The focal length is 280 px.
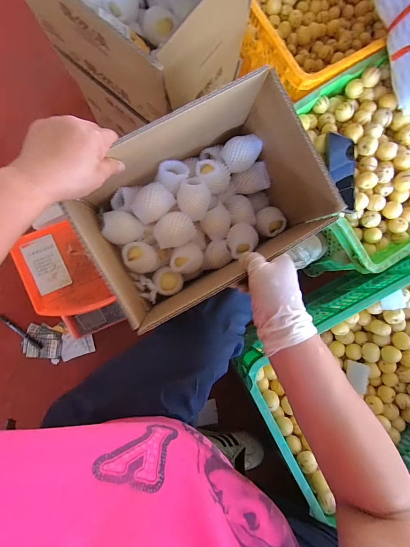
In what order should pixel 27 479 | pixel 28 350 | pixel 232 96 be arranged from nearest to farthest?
pixel 27 479 < pixel 232 96 < pixel 28 350

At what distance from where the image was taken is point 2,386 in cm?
71.2

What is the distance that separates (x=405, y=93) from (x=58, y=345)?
0.954 m

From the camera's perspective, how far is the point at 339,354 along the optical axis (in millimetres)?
733

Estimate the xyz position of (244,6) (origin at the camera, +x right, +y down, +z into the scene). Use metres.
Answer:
(0.059, -0.400, 0.426)

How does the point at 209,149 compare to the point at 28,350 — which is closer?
the point at 209,149

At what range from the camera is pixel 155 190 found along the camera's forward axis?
1.410 ft

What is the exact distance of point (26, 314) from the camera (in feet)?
2.353

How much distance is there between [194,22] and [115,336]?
66.2cm

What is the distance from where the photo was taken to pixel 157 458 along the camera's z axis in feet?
0.847

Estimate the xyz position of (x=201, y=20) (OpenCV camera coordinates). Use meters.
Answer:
(-0.005, -0.336, 0.378)

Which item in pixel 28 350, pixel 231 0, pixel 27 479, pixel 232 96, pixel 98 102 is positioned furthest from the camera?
pixel 28 350

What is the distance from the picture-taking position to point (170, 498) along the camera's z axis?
0.783 ft

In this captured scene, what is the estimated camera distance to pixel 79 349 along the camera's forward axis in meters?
0.740

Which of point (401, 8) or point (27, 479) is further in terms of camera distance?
point (401, 8)

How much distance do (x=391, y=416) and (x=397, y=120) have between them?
675 mm

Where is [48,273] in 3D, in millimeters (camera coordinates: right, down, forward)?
(-354, -1, 643)

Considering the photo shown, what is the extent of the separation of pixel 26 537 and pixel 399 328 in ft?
2.547

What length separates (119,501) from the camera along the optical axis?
215 millimetres

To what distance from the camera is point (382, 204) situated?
0.598 metres

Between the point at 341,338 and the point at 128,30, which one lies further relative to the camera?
the point at 341,338

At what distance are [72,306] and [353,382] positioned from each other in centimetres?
70.6

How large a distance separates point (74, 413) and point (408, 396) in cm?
73.7
